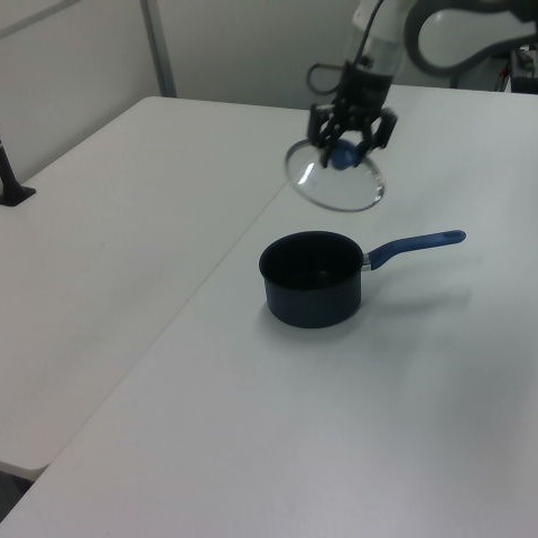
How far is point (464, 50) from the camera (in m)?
0.81
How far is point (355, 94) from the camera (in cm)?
97.5
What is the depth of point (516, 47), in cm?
81.0
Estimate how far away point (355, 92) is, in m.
0.97
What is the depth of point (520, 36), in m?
0.80
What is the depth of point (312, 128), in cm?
103.1
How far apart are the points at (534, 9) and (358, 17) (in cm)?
24.4
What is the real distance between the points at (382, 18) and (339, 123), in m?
0.17
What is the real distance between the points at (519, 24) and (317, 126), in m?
0.33
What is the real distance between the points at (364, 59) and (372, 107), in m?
0.08
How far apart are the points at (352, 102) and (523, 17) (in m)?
0.28
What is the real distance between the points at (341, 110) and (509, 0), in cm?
29.9
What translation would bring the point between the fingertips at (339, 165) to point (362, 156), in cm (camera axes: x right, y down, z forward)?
3.7, -1.3, -1.0
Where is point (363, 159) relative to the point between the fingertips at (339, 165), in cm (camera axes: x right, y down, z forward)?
3.9, -0.9, 0.1
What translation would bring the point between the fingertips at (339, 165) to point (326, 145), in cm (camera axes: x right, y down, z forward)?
-2.0, -2.3, -5.2
